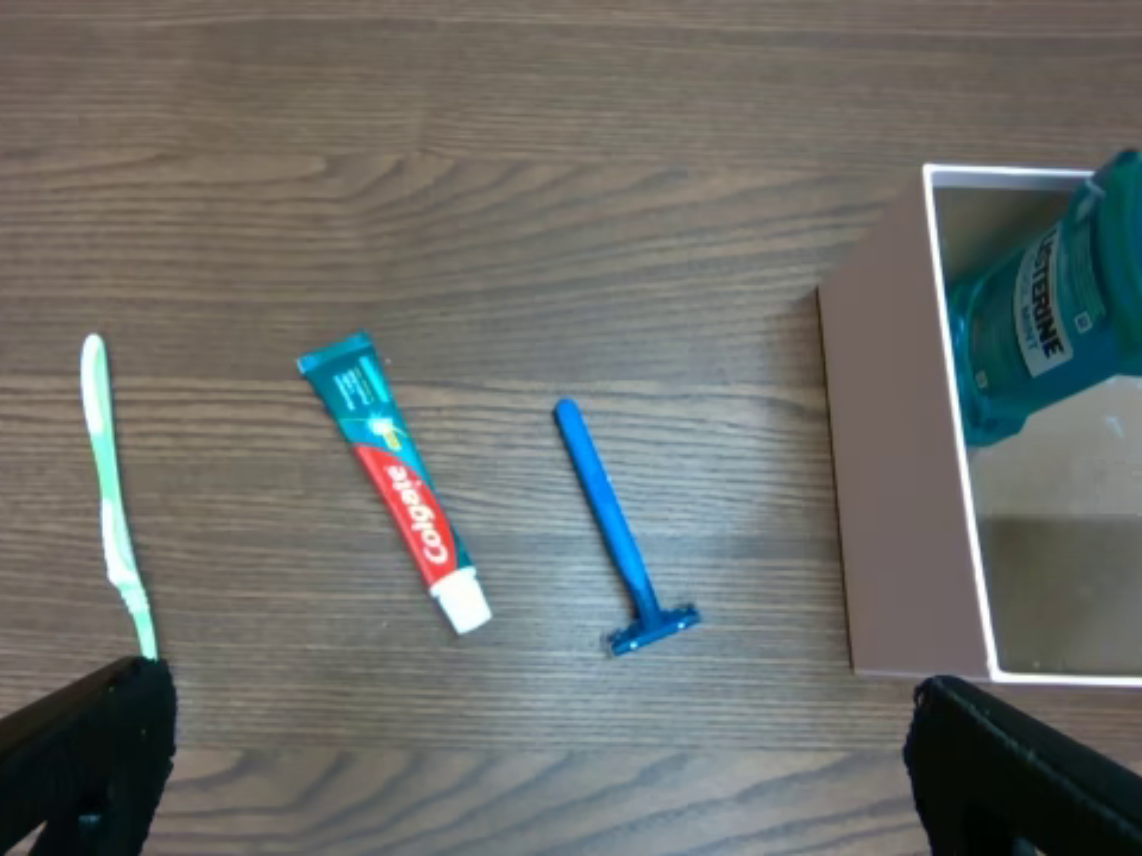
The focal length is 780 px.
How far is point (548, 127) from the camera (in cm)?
40.4
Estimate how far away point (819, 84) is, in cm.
41.9
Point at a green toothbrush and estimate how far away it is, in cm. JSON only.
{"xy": [124, 581], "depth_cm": 32.3}
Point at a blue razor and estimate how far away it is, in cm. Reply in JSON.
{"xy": [660, 621], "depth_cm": 32.8}
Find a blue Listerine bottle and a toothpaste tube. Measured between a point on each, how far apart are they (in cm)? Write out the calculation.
Blue Listerine bottle: at (1097, 305), depth ≈ 25.6 cm
Toothpaste tube: at (341, 369), depth ≈ 35.1 cm
Offset in the image plane ≈ 27.7 cm
Depth offset = 35.1 − 25.6 = 9.5 cm
Straight-line distance = √(offset in the image plane² + depth offset²) = √(27.7² + 9.5²) = 29.3 cm
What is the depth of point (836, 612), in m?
0.340
